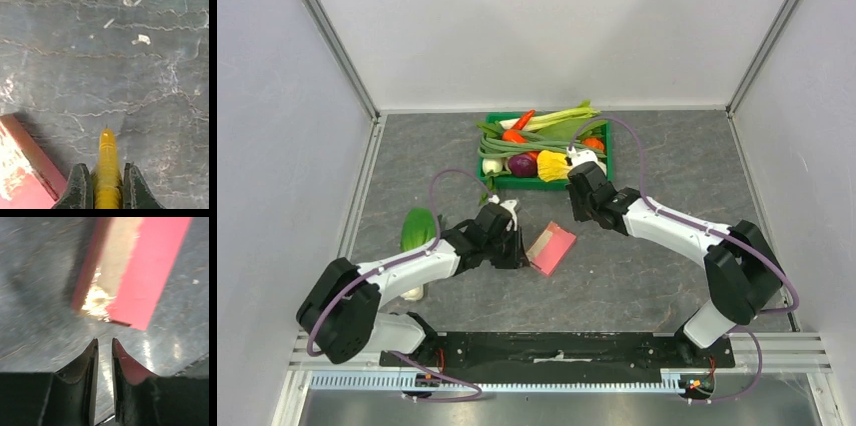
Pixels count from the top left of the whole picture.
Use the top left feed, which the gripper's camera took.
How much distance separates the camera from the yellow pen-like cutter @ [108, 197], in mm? Its depth is about 117 millimeters.
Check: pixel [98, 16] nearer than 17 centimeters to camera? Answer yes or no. no
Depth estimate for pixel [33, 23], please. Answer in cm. It's about 23.3 centimeters away.
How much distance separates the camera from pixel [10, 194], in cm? Somewhere near 21.2 centimeters.
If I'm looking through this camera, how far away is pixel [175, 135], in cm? 23.2 centimeters or so.
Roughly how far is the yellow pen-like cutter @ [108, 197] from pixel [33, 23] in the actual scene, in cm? That's roughly 14.7 centimeters.
